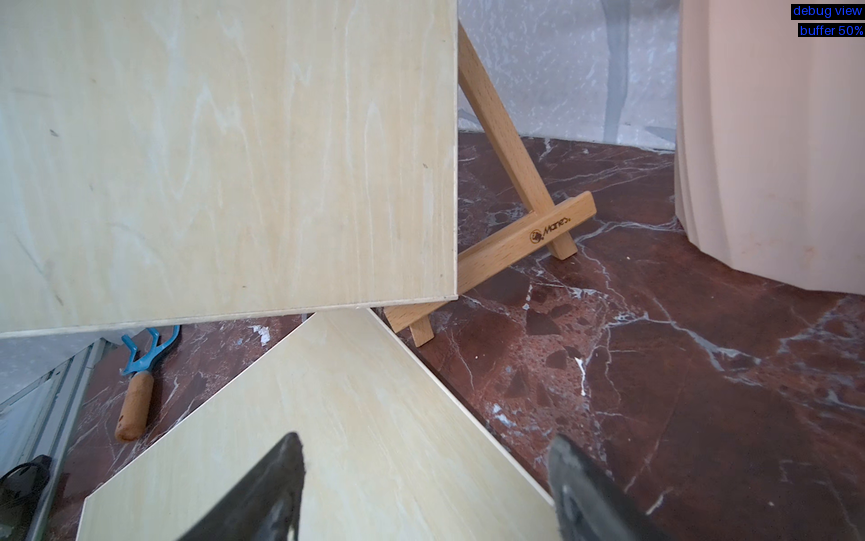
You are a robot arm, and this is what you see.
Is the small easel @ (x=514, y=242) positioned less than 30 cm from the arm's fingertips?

yep

